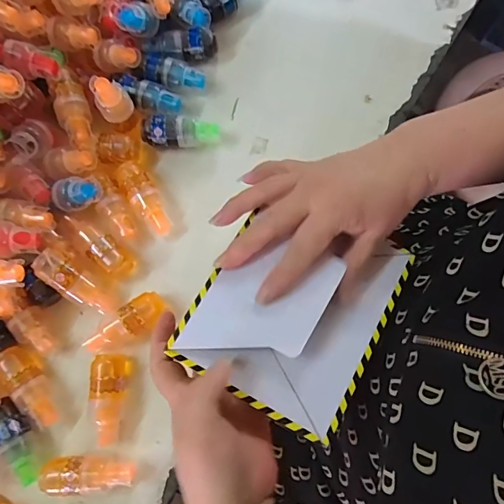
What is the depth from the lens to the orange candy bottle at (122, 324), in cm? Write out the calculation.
Edge pixels: (95, 353), (157, 293)
Physical size across the line of sight: about 8.0 cm
Size in the image = sqrt((157 - 95)^2 + (353 - 293)^2) = 86 px
Focal length: about 420 px
Distance from the camera = focal length * physical size / size in the image = 420 * 8.0 / 86 = 39.1 cm
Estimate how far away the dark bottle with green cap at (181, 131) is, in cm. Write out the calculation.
Edge pixels: (142, 129), (221, 134)
Physical size across the line of sight: about 8.1 cm
Size in the image = sqrt((221 - 142)^2 + (134 - 129)^2) = 79 px
Distance from the camera = focal length * physical size / size in the image = 420 * 8.1 / 79 = 43.1 cm
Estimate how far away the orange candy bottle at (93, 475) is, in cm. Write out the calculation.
Edge pixels: (38, 478), (136, 469)
Physical size across the line of sight: about 8.6 cm
Size in the image = sqrt((136 - 38)^2 + (478 - 469)^2) = 98 px
Distance from the camera = focal length * physical size / size in the image = 420 * 8.6 / 98 = 36.9 cm
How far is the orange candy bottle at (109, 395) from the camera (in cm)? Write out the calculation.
Edge pixels: (121, 354), (99, 445)
Physical size across the line of sight: about 8.5 cm
Size in the image = sqrt((121 - 99)^2 + (445 - 354)^2) = 94 px
Distance from the camera = focal length * physical size / size in the image = 420 * 8.5 / 94 = 38.0 cm
